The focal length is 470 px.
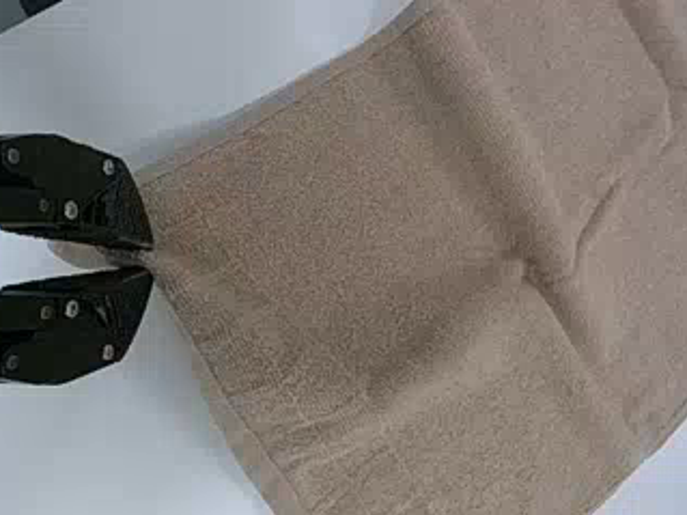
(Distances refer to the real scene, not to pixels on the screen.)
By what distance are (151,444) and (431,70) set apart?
248 mm

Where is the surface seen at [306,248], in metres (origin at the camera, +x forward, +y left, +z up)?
(0.244, 0.020, 0.005)

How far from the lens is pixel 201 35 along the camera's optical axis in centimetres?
22.9

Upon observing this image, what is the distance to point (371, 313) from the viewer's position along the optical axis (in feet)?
0.84

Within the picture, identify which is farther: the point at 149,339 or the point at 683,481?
the point at 683,481

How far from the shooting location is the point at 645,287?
1.088ft

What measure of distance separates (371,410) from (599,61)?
0.890 ft

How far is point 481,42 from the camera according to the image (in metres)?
0.28

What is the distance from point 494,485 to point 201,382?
0.18 meters

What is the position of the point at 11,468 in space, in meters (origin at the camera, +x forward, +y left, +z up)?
(0.197, 0.148, -0.095)

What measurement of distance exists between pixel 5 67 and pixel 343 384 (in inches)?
8.61

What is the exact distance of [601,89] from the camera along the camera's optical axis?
319 mm

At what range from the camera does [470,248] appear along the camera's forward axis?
0.28 m

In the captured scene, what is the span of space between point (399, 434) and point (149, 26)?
24.8 centimetres

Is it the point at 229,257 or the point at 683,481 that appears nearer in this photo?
the point at 229,257

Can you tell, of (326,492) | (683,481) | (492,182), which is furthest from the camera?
(683,481)

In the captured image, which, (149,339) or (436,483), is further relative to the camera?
(436,483)

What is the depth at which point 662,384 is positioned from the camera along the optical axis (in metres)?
0.33

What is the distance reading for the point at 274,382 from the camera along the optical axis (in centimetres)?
22.9

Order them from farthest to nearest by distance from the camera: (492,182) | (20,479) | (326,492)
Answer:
(492,182) → (326,492) → (20,479)

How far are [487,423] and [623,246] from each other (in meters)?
0.15

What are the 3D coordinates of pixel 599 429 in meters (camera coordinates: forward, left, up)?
(0.311, -0.164, -0.111)

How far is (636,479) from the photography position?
1.063 ft
